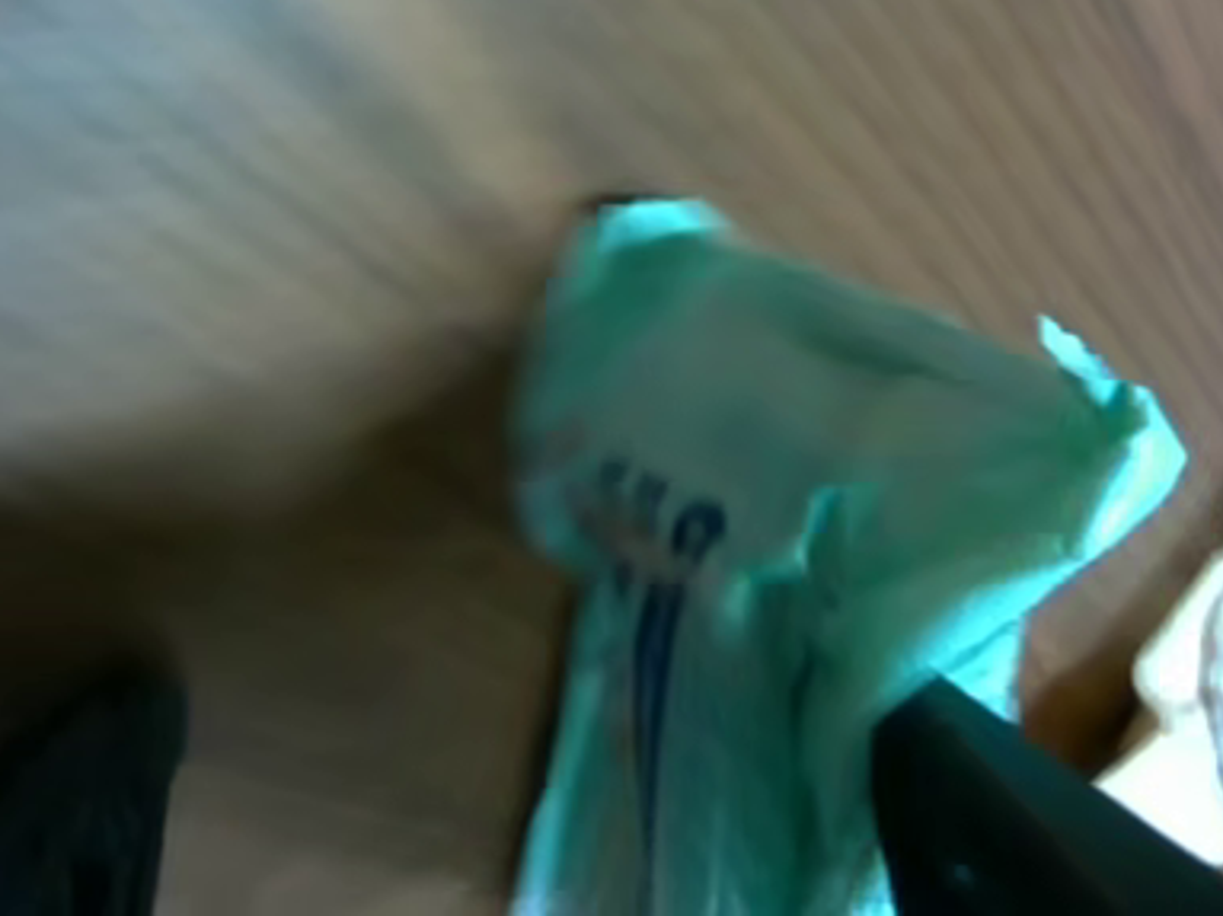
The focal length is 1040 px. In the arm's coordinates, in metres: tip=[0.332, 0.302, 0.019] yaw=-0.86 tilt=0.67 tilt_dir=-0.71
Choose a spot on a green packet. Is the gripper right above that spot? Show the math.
Green packet: at (825, 483)
Where the gripper would land: (376, 578)
Gap right in the image ≈ 0.022 m
Gap up in the image ≈ 0.022 m
Image right, in the arm's axes = (cos(yaw), sin(yaw)) = (cos(-0.86), sin(-0.86)) = (0.652, -0.758)
Image up, in the arm's axes = (-sin(yaw), cos(yaw)) = (0.758, 0.652)
Move = gap right * image right + gap up * image up = 0.022 * (0.652, -0.758) + 0.022 * (0.758, 0.652) = (0.031, -0.002) m
Target = tip + move = (0.332, 0.302) + (0.031, -0.002) = (0.363, 0.300) m
Length of the move = sqrt(0.031^2 + (-0.002)^2) = 0.031 m
Lined up (within 0.02 m)? 0.031 >= 0.02, so no
